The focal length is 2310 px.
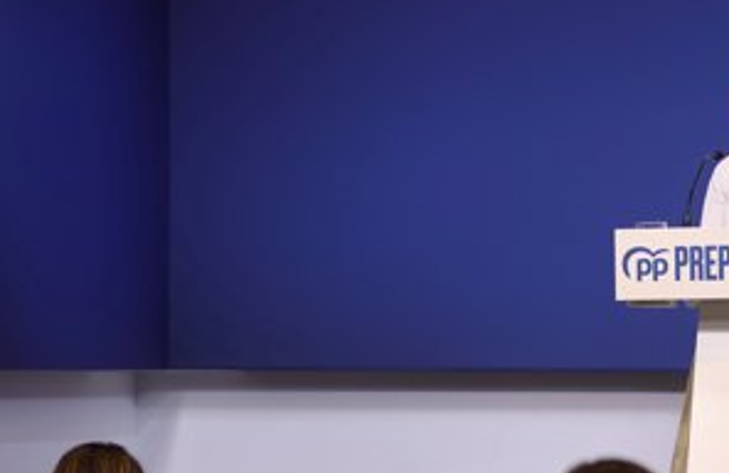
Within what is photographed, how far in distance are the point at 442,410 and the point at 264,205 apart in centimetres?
104

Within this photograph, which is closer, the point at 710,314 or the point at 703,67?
the point at 710,314

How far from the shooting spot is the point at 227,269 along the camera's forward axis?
8.93 m

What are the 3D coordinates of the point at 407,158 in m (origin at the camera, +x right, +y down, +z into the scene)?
(0.16, -0.29, 8.69)

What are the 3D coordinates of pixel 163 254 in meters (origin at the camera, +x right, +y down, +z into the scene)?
(-0.78, 0.07, 9.00)

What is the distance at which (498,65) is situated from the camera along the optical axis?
28.2 feet

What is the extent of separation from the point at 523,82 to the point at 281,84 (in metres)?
0.95

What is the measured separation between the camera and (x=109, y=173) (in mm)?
8617

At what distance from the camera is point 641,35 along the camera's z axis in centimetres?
845

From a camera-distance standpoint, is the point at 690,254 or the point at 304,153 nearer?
the point at 690,254

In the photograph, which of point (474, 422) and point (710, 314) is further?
point (474, 422)

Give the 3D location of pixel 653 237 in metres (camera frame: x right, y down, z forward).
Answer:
(0.71, 0.00, 5.65)

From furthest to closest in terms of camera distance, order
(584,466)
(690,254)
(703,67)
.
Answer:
(703,67), (690,254), (584,466)

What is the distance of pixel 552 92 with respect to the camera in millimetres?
8542

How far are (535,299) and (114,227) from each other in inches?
62.4

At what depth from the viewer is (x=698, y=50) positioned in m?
8.37

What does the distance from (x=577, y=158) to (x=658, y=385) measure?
3.00 ft

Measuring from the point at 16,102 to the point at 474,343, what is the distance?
1.91m

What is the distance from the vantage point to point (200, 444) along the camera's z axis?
365 inches

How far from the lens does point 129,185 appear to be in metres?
8.74

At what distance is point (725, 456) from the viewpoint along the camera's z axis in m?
5.62

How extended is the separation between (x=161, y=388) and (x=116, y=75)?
1.41 meters

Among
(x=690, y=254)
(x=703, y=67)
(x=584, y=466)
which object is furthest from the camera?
(x=703, y=67)
